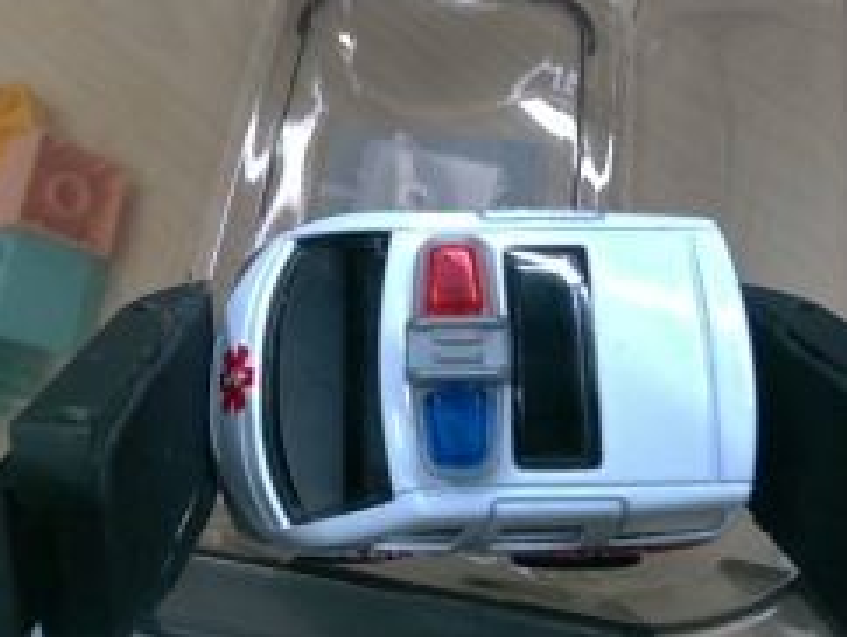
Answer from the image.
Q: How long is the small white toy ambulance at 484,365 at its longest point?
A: About 5.7cm
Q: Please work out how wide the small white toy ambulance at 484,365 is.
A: About 3.5cm
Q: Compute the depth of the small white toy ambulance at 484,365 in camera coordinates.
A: About 7.3cm
